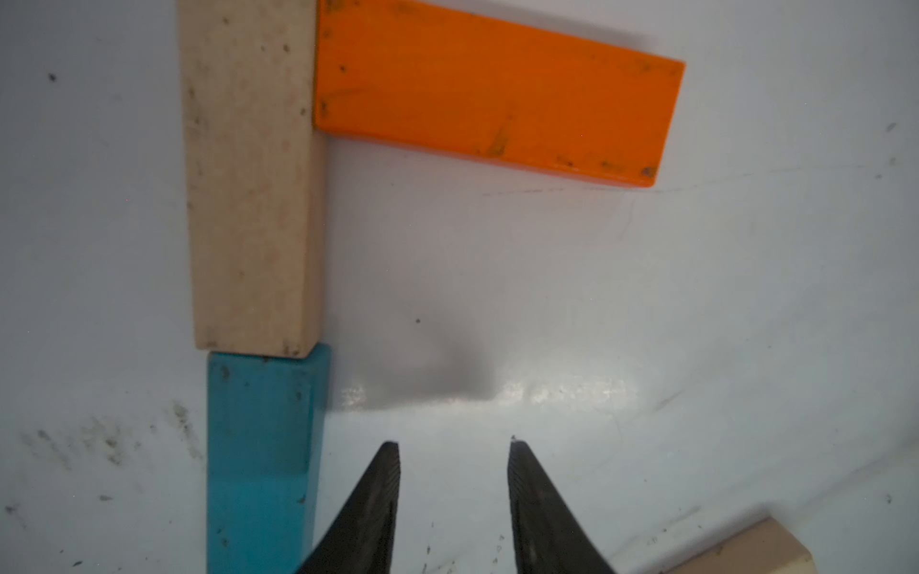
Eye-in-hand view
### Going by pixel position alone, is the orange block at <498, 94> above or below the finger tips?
The orange block at <498, 94> appears above the finger tips in the photo.

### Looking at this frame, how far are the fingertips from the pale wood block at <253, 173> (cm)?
The fingertips are 9.1 cm from the pale wood block at <253, 173>.

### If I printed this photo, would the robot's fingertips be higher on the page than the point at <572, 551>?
Yes.

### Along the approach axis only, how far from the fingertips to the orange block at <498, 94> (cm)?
2.8 cm from the fingertips.

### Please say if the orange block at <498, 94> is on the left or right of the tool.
Looks like right.

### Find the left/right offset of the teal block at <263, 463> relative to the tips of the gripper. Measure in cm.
5.7 cm left, roughly.

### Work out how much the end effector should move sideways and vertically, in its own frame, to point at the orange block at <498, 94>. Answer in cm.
The sideways and vertical offset from the gripper's axis to the orange block at <498, 94> is 1.0 cm right and 9.0 cm up.

